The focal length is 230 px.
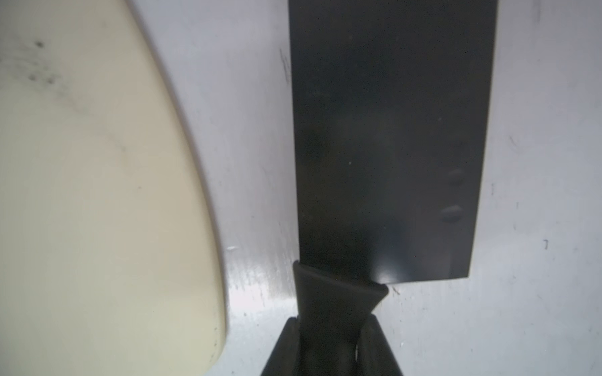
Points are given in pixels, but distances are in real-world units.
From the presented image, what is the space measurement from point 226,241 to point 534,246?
0.486 feet

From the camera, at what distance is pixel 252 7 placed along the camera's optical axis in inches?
3.25

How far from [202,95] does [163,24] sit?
2.5cm

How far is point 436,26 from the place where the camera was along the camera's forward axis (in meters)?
0.079

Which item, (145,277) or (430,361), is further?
(430,361)

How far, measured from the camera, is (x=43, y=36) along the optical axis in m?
0.080

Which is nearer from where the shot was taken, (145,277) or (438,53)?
(438,53)

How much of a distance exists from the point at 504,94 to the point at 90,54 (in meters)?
0.162

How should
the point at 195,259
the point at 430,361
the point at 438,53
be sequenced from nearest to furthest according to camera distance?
the point at 438,53 < the point at 195,259 < the point at 430,361

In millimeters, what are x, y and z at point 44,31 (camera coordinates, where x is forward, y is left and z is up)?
(80, 91, 51)

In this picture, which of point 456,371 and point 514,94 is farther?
point 456,371

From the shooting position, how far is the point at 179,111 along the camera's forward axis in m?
0.088

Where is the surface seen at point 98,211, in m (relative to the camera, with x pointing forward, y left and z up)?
(0.094, 0.084, -0.009)

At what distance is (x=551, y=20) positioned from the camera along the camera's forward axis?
0.089m

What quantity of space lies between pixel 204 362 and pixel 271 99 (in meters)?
0.124

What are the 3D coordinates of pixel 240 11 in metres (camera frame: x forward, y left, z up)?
(0.083, 0.022, 0.060)

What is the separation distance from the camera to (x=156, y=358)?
0.112 m

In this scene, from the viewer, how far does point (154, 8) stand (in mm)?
81

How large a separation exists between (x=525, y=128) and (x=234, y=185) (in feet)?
0.416

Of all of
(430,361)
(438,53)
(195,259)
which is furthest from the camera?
(430,361)

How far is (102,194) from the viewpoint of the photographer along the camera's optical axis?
9.2 centimetres

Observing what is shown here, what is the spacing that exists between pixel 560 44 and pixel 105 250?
0.205 meters

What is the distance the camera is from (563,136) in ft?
0.325
